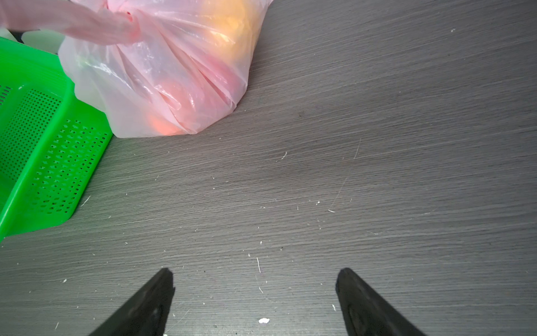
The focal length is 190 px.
The bag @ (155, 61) lies roughly 8.4 inches from the fingertips.
